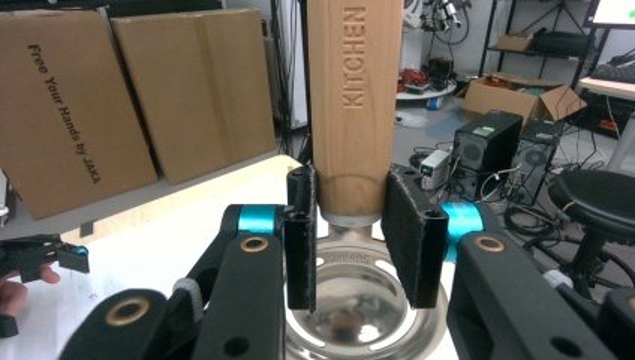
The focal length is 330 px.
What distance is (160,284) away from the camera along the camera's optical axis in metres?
0.46

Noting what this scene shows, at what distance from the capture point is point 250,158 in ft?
7.24

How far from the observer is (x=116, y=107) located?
1.71 m

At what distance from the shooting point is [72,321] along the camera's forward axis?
1.372ft

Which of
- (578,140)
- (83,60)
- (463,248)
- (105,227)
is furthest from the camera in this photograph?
(578,140)

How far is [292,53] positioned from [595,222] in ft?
4.15

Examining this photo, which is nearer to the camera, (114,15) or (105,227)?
(105,227)

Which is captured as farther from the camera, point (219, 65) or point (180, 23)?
point (219, 65)

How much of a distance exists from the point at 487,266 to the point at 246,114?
6.917 feet

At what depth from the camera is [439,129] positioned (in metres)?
2.36

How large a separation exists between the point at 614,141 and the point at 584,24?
1.14 metres

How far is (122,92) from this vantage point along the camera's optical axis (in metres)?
1.71

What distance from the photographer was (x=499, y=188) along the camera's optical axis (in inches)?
62.55

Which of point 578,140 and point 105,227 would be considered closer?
point 105,227

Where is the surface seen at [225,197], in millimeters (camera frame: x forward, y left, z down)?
(649, 183, 35)

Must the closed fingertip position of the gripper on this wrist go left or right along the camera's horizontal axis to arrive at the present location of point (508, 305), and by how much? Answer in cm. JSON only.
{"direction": "right", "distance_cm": 2.2}

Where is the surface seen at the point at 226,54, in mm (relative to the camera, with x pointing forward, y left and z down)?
(1862, 518, -714)

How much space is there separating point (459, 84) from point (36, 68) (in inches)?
114.45

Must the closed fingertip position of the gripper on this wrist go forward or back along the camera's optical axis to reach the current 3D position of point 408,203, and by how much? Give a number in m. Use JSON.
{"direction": "back", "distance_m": 0.028}

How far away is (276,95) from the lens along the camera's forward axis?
2235mm

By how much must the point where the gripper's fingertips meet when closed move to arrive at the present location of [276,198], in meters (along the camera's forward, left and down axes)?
(0.523, 0.088, 0.031)

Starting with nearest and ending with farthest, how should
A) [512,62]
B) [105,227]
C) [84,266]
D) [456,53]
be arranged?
[84,266], [105,227], [512,62], [456,53]

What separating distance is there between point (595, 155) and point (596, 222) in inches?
56.58

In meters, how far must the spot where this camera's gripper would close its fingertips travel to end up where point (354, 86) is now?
0.04

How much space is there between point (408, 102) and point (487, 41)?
78.9cm

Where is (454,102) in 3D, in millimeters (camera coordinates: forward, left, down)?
(2826, -1196, -667)

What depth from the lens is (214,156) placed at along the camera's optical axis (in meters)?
2.05
